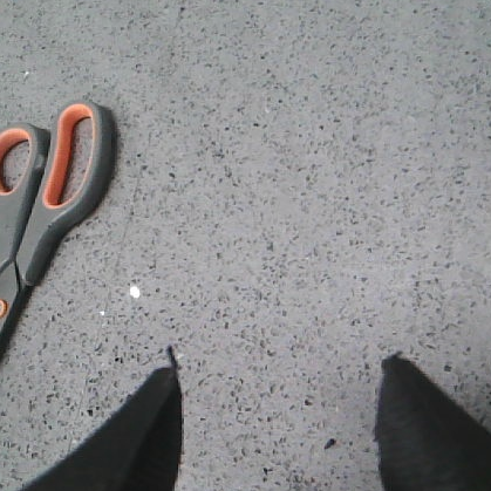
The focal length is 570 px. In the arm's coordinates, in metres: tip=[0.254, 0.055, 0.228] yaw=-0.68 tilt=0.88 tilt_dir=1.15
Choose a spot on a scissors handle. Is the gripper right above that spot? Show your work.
Scissors handle: pixel (54, 215)
Spot straight below the gripper: (381, 465)
Offset right in the picture ~ -0.146 m
Offset up in the picture ~ 0.126 m
Picture right, in the arm's axes = (cos(yaw), sin(yaw)) = (cos(-0.68), sin(-0.68)) = (0.778, -0.629)
Picture up, in the arm's axes = (-sin(yaw), cos(yaw)) = (0.629, 0.778)
Move = offset right * picture right + offset up * picture up = -0.146 * (0.778, -0.629) + 0.126 * (0.629, 0.778) = (-0.034, 0.190) m
Target = tip + move = (0.254, 0.055) + (-0.034, 0.190) = (0.220, 0.245) m
Length of the move = sqrt((-0.034)**2 + 0.190**2) = 0.193 m
Lined up (within 0.02 m)? 0.193 >= 0.02, so no
